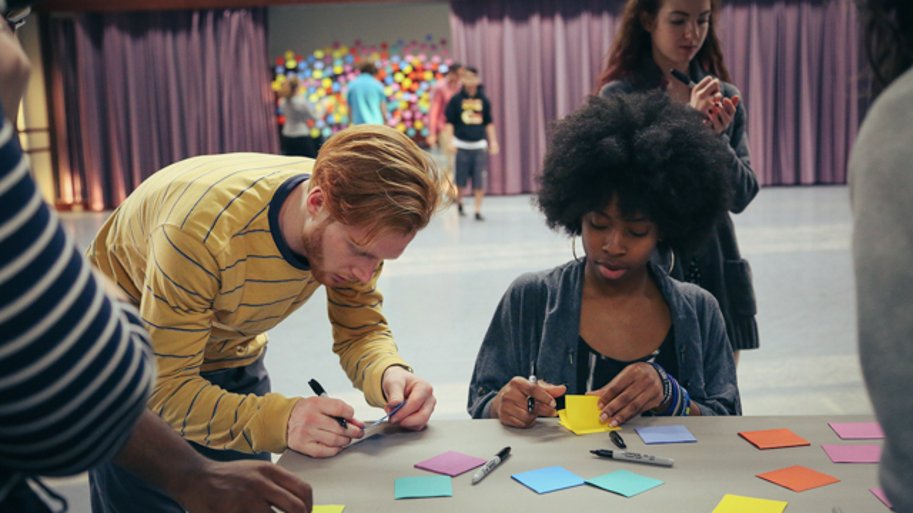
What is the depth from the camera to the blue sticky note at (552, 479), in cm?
112.0
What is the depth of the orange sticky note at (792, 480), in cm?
110.6
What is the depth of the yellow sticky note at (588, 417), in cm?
132.7
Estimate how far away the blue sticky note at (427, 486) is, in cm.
111.0
